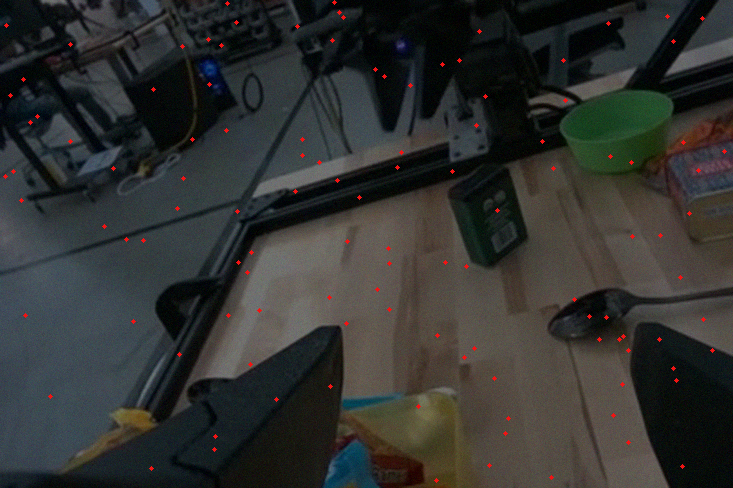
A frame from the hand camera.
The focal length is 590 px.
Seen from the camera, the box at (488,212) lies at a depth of 0.537 metres.
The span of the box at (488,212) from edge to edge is 0.063 metres.
